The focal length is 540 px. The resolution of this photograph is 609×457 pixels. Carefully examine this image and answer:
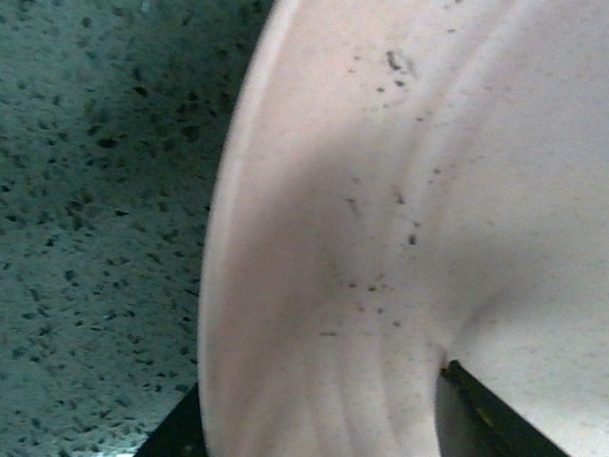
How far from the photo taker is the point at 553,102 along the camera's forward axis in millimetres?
98

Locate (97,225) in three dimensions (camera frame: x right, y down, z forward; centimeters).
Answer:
(-3.8, -0.1, 9.8)

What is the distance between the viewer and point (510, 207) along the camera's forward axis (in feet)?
0.330

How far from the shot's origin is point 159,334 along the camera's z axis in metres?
0.101

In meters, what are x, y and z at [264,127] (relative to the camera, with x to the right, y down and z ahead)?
(-0.006, -0.015, 0.080)

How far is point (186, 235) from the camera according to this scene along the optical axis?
0.324 feet

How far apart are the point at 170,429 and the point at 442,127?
0.068 meters

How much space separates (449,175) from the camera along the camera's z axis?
9.9 cm

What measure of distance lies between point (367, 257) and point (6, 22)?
0.248 feet

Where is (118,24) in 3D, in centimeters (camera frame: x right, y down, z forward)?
(-3.2, -3.5, 9.3)

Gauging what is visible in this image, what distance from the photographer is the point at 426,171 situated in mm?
99

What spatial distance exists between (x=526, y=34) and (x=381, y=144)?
31 millimetres

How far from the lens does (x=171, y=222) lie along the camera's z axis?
0.098m

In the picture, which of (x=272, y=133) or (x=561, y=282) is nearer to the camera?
(x=272, y=133)

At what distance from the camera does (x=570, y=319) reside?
0.104 metres

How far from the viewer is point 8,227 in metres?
0.097

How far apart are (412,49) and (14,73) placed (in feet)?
0.225

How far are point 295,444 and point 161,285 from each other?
38 mm

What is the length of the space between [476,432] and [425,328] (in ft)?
0.083
